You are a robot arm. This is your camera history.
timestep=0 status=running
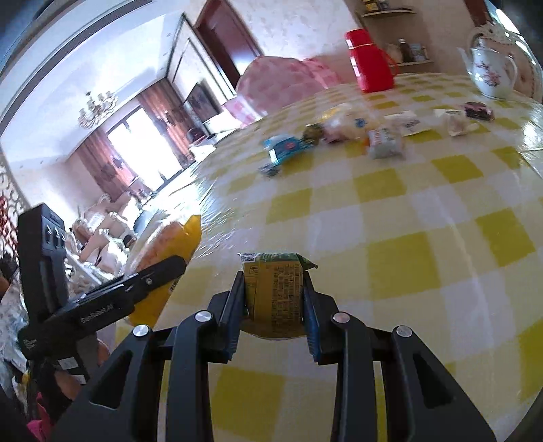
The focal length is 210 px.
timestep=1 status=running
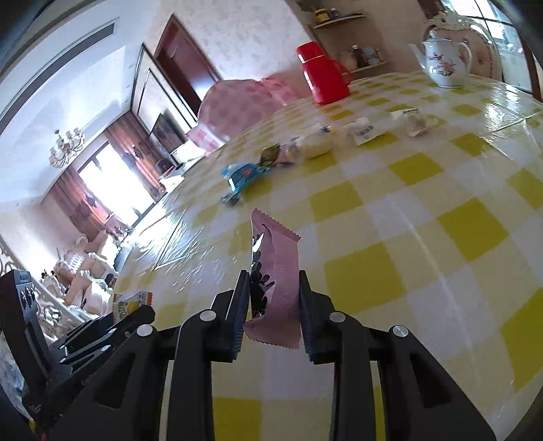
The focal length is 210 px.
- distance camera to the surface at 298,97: 128.2 centimeters
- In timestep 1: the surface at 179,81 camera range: 198.3 centimeters
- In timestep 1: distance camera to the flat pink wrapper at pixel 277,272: 10.7 centimeters
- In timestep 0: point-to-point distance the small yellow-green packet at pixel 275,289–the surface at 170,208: 50.4 centimeters
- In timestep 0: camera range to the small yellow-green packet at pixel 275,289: 10.4 centimeters
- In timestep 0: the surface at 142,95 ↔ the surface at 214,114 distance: 241.1 centimeters
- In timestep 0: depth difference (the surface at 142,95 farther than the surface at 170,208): 305.7 centimeters
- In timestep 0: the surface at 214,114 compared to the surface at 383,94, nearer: the surface at 383,94
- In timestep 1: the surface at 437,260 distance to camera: 12.0 centimeters
